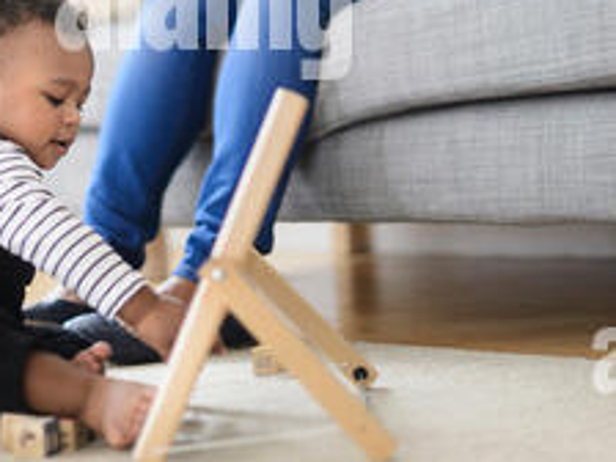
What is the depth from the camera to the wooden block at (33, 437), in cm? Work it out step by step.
Edge pixels: (0, 437), (60, 437)
True span across the view ≈ 5.2 cm
Span in the image = 60 - 0 = 60 px
Focal length ≈ 1560 px
Depth = focal length * true span / span in the image = 1560 * 5.2 / 60 = 135.2 cm
